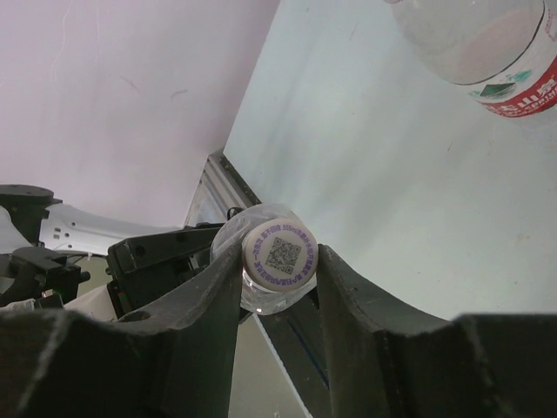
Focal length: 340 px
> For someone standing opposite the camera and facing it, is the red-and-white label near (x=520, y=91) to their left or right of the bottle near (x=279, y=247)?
Left
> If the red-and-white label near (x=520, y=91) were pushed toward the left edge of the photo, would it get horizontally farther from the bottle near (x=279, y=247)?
No
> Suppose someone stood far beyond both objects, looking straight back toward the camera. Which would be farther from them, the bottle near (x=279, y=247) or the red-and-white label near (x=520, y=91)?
The bottle
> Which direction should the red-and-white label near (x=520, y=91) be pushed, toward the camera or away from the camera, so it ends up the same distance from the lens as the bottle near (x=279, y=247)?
Toward the camera
